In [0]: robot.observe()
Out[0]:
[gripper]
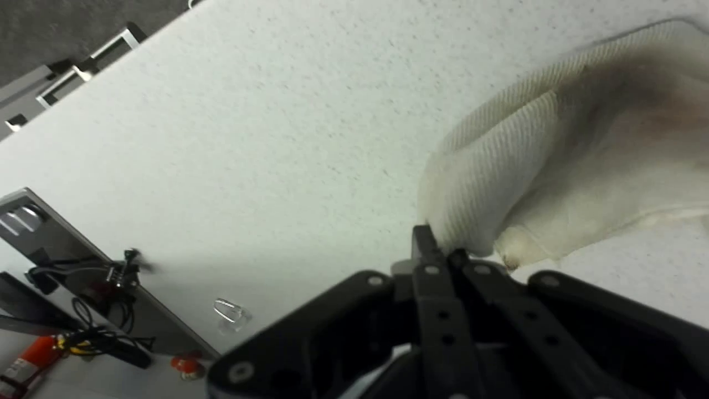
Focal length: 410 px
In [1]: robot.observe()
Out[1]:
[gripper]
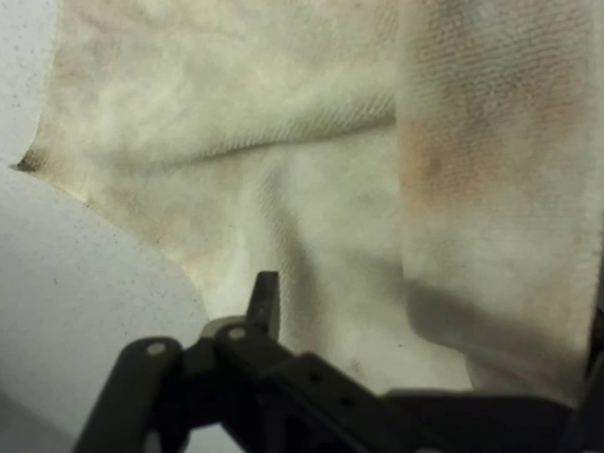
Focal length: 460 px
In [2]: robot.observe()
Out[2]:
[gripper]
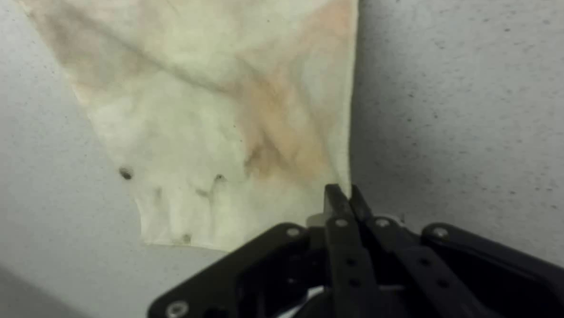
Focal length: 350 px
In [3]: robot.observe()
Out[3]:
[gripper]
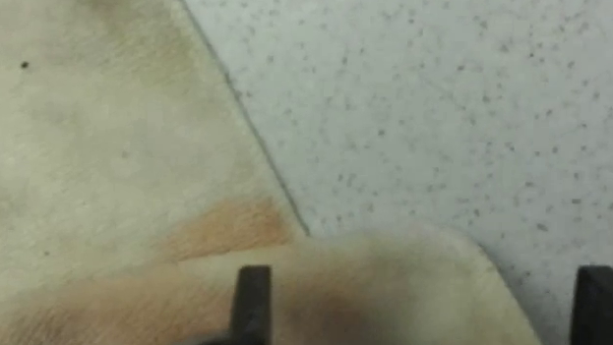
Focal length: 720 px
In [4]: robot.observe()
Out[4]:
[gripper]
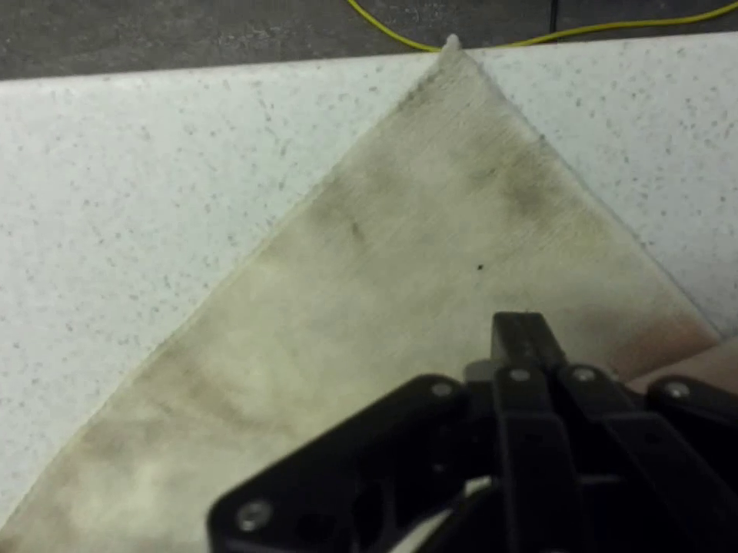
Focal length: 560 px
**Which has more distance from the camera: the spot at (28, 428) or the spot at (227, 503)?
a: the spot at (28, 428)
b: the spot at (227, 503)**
a

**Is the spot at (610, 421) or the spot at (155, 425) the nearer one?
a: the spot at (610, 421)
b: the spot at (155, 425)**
a

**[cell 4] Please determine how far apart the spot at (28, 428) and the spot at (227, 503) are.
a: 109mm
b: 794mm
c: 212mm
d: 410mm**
c

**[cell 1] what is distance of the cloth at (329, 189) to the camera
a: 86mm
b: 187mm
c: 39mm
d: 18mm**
b

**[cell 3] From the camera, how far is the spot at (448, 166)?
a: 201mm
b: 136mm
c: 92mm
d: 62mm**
a

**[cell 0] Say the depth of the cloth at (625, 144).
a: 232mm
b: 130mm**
a

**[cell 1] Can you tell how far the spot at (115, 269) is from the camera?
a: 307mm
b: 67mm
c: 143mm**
a

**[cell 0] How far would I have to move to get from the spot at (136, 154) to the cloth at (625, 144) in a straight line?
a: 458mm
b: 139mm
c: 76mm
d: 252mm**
a

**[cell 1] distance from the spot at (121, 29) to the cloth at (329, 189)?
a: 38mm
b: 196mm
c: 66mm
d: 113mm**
d

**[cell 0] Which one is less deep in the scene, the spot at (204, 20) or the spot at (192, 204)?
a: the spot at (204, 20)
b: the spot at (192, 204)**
a

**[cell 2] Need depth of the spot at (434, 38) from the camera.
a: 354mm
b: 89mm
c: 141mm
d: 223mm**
d

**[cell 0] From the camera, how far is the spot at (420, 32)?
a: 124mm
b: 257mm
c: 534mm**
b

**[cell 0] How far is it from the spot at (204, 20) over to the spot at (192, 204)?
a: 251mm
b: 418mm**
a

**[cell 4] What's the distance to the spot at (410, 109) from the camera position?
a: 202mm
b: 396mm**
a

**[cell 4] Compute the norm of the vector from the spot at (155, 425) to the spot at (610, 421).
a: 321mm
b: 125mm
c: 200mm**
c

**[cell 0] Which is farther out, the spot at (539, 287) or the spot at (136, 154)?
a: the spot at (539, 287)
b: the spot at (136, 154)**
b

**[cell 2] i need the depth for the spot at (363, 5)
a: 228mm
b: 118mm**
a

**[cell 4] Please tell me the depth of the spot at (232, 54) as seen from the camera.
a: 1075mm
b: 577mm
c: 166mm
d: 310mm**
a

